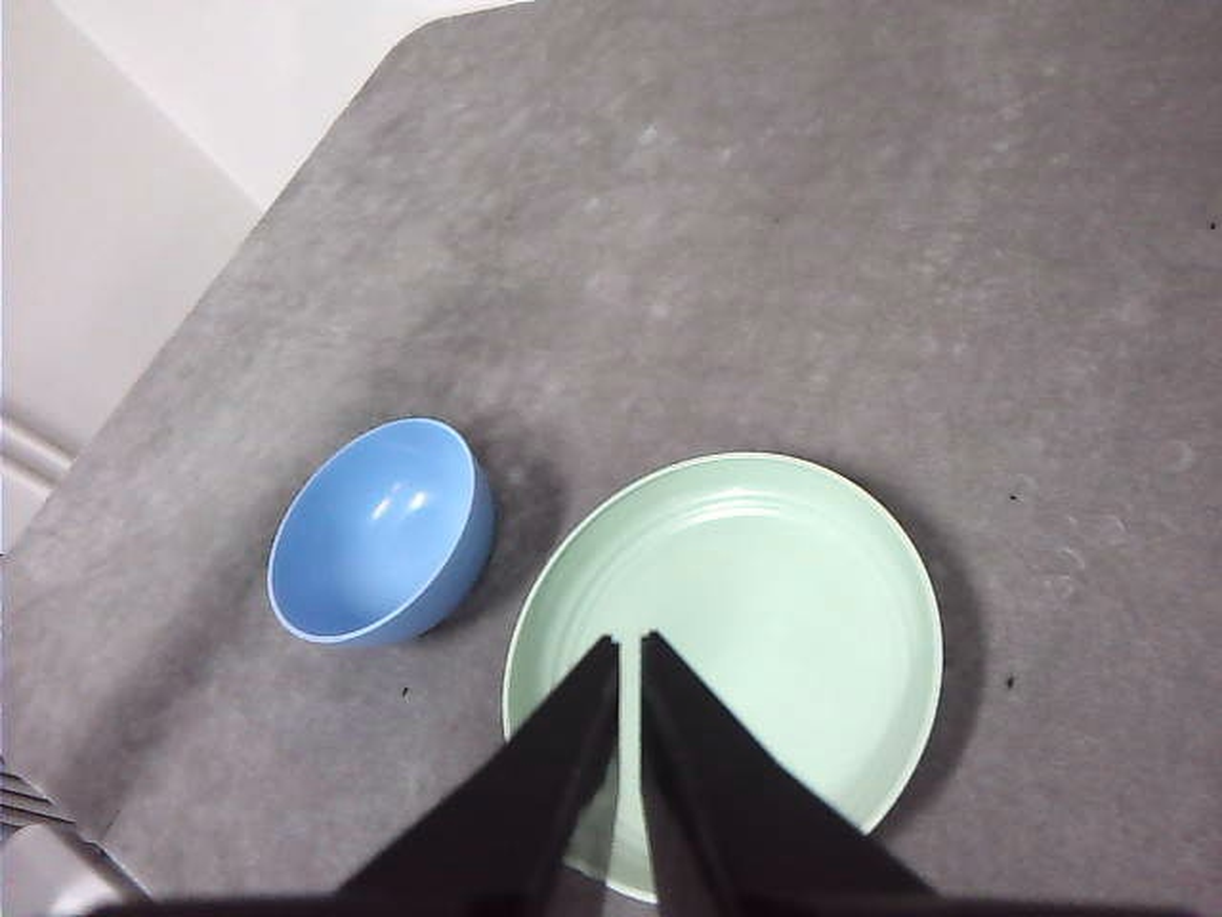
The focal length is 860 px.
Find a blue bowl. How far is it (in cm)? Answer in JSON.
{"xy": [384, 539], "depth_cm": 52.3}
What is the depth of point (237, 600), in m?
0.568
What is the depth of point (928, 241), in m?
0.474
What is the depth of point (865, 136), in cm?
54.2
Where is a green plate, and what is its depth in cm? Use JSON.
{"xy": [770, 568], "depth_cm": 40.6}
